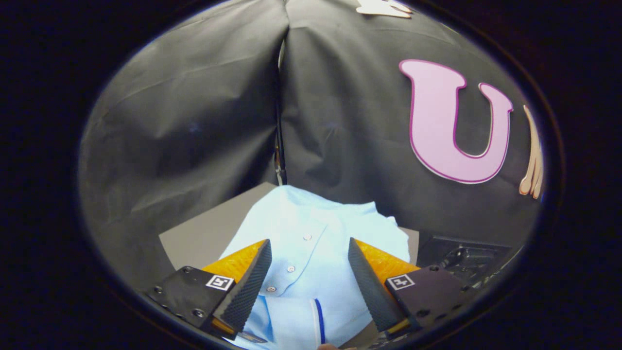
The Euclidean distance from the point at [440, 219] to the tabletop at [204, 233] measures 51.1 cm.
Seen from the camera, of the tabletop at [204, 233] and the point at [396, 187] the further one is the point at [396, 187].
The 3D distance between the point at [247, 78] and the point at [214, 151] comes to 20.8 cm.
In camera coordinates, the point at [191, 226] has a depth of 20.4 cm.
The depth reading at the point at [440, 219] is 30.5 cm.
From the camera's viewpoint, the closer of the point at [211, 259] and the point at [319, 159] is the point at [211, 259].
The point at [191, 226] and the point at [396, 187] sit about 43.6 cm from each other.
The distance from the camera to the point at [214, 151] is 30.7 cm.
